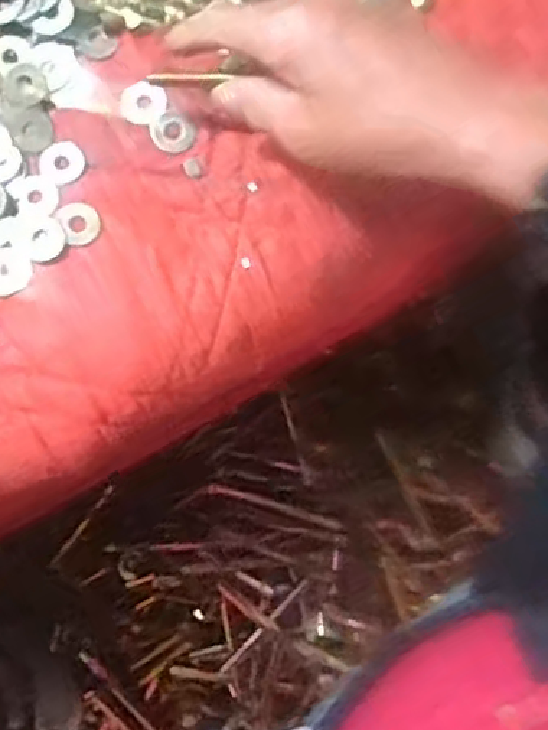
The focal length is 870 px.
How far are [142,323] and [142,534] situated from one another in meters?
0.329

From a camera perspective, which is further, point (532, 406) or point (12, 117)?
point (532, 406)

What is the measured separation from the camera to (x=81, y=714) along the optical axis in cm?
75.6

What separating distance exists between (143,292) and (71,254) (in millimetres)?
40

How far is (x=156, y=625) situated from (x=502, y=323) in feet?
1.268

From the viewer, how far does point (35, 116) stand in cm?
41.8

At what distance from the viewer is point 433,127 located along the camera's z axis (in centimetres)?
32.7

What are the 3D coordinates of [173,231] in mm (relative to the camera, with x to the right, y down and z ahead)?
(-48, -64, 416)

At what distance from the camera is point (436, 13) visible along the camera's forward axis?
1.467 ft

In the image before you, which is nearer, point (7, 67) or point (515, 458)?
point (7, 67)

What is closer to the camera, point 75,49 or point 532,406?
point 75,49

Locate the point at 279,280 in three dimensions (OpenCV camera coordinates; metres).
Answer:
(0.002, -0.041, 0.421)

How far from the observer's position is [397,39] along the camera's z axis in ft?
1.059

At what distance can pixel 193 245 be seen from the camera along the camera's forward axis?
16.31 inches

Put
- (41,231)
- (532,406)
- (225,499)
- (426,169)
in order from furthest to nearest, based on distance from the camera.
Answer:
(532,406)
(225,499)
(41,231)
(426,169)

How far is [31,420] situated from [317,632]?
0.375 m

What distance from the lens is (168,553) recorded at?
69.1 cm

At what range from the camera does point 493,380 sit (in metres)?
0.792

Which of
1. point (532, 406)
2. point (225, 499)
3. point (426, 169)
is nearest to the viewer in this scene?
point (426, 169)

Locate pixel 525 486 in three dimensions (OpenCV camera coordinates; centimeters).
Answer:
(21.7, 10.4, 79.2)

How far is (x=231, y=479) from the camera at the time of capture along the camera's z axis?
0.682m

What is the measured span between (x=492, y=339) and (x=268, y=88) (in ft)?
1.545

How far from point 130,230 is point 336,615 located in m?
0.401
